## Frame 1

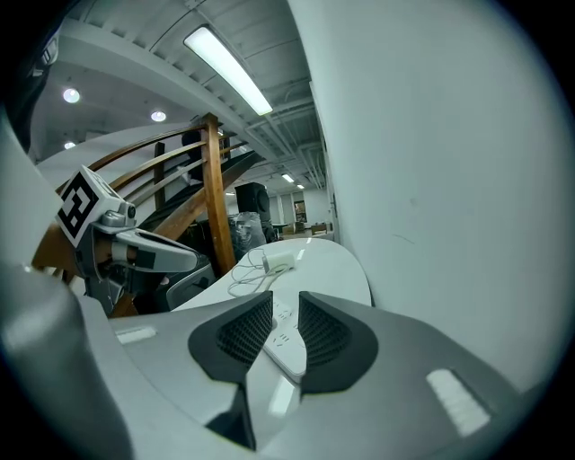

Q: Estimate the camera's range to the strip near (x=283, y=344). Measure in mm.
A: 165 mm.
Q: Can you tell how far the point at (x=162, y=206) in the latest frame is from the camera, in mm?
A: 1854 mm.
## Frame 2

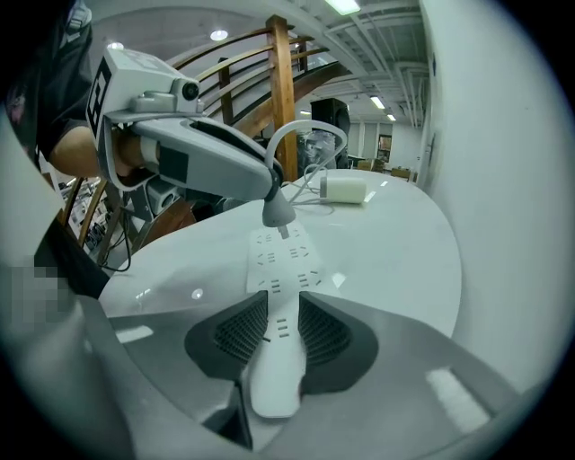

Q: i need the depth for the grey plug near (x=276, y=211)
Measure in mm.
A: 101 mm.
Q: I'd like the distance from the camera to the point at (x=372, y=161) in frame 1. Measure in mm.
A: 218 mm.
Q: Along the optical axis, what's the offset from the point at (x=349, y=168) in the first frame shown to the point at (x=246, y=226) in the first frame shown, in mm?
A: 1416 mm.
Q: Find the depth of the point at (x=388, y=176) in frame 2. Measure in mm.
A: 605 mm.
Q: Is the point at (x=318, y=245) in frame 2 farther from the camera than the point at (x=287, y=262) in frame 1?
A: No.
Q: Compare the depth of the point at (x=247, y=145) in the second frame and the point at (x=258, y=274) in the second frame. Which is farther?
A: The point at (x=258, y=274) in the second frame.
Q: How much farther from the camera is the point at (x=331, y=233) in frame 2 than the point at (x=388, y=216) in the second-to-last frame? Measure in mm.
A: 56 mm.
